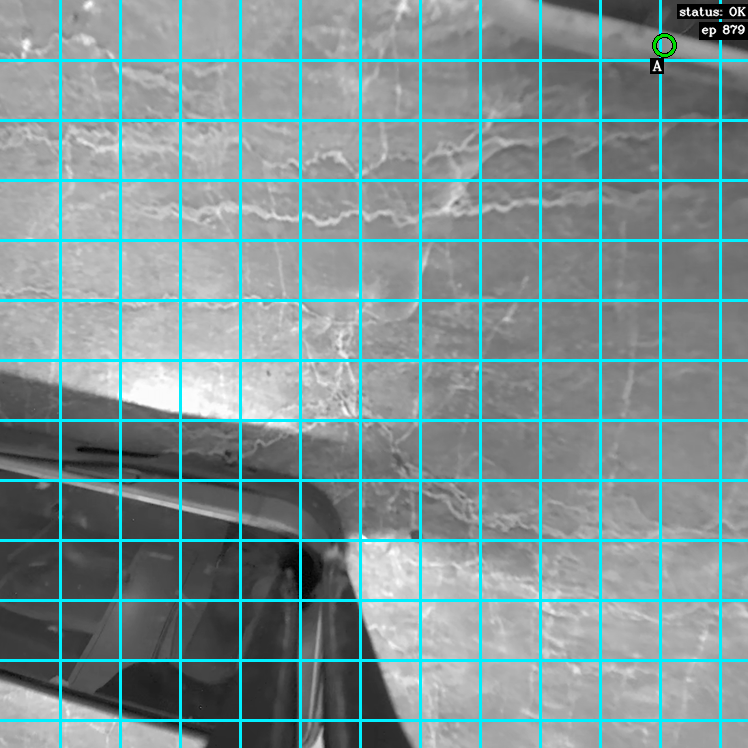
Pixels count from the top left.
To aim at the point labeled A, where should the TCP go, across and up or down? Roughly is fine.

Correction is 5 centimetres right and 9 centimetres up.

